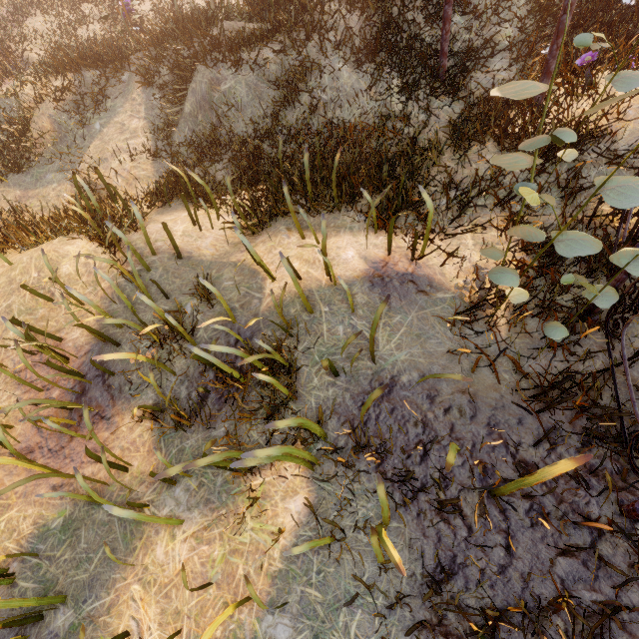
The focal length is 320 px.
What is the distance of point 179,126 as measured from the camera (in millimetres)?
8000

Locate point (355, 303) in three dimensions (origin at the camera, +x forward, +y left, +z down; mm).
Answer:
(4207, -480, -217)

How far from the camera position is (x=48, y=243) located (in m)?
5.79

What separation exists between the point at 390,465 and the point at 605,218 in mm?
4184

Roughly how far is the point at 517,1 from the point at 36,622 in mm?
12283

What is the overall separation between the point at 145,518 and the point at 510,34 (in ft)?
34.1

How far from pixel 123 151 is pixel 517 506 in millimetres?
10039

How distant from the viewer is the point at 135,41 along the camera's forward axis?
8555 mm

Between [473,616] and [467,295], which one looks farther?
[467,295]

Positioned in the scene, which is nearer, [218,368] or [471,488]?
[471,488]

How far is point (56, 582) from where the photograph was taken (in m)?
3.19

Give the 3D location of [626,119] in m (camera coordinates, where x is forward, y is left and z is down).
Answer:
(5.03, -4.83, -3.15)

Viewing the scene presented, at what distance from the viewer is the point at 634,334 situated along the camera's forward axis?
138 inches

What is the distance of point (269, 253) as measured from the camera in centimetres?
532

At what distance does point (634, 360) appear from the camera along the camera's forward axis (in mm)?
3078

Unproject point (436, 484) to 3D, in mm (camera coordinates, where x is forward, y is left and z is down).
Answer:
(2949, -1083, 1525)

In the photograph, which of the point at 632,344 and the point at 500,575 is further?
the point at 632,344

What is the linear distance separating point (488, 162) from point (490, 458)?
4545 mm

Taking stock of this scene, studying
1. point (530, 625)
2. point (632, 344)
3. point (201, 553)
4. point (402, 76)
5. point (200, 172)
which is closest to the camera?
point (530, 625)

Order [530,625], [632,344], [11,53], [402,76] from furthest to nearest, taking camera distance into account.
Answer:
[11,53]
[402,76]
[632,344]
[530,625]

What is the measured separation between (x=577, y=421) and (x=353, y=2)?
9303 millimetres

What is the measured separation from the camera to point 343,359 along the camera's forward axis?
12.4ft

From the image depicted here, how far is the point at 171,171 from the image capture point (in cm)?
759
